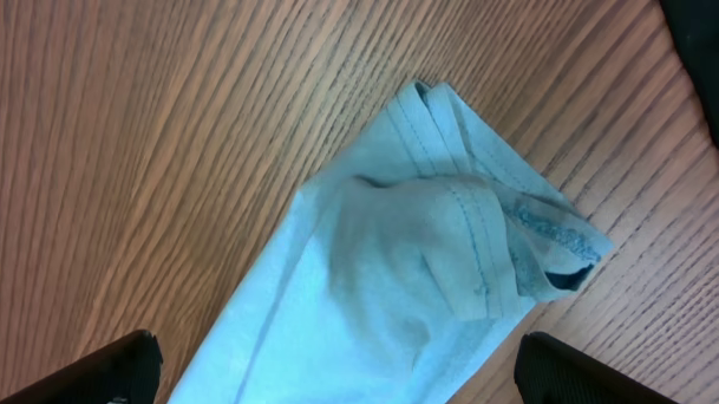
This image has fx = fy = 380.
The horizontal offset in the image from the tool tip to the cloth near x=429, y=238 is 3.7 centimeters right.
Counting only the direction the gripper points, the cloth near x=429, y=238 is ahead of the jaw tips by 6.8 centimeters.
